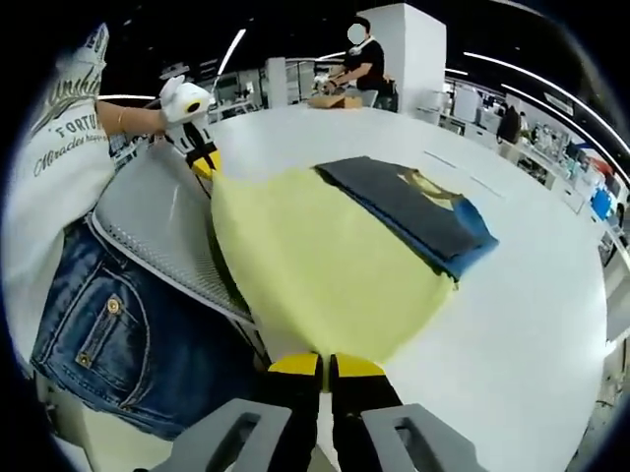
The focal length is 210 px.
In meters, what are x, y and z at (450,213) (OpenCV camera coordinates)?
(0.203, -0.066, 0.287)

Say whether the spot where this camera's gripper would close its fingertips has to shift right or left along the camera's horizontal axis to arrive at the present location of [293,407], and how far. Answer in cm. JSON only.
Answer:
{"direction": "left", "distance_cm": 2.1}

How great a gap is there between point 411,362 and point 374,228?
0.17 meters

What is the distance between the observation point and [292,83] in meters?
4.10

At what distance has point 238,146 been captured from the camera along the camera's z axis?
591 mm

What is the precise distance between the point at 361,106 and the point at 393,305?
1519mm

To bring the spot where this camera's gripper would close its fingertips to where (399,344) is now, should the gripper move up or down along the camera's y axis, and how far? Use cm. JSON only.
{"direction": "down", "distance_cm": 2.2}

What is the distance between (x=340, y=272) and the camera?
0.705 ft

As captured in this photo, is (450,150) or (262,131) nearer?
(450,150)

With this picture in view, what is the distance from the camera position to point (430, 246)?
237mm

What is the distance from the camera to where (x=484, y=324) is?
0.16 meters

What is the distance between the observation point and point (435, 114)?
1.96 m

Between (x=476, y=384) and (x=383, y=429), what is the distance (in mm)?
159

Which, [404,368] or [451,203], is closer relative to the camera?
[404,368]

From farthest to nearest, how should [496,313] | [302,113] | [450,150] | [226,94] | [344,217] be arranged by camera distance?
[226,94]
[302,113]
[450,150]
[344,217]
[496,313]

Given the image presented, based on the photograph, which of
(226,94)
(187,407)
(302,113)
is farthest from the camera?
(226,94)

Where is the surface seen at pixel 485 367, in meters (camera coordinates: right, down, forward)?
(0.154, 0.106, 0.131)

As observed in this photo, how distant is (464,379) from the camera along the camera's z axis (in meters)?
0.13

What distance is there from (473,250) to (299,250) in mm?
232

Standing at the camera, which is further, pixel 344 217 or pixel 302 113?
pixel 302 113

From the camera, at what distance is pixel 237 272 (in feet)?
0.51

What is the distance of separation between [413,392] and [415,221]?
0.720 feet

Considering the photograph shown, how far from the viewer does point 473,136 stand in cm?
157.1

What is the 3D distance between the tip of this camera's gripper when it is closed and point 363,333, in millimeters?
50

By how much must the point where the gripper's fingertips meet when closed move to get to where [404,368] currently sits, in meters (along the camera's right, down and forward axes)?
(0.055, 0.039, 0.018)

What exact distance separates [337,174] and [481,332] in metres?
0.34

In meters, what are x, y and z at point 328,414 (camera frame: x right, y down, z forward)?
(0.003, 0.120, 0.124)
